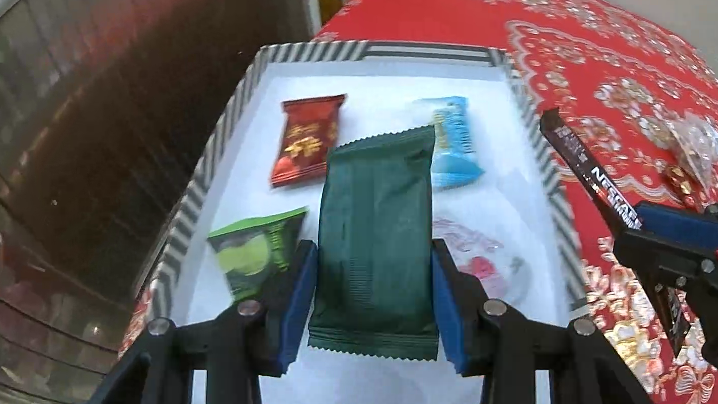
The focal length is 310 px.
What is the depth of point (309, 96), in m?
0.26
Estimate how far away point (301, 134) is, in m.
0.20
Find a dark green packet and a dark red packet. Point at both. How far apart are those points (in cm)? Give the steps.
Dark green packet: at (373, 291), depth: about 10.9 cm
Dark red packet: at (311, 131), depth: about 20.3 cm
Offset in the image plane: about 8.0 cm
Depth offset = 20.3 - 10.9 = 9.4 cm
Distance = sqrt(offset in the image plane^2 + depth offset^2) = sqrt(8.0^2 + 9.4^2) = 12.3 cm
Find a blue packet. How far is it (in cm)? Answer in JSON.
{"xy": [454, 167], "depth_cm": 18.8}
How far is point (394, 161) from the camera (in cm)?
12.6
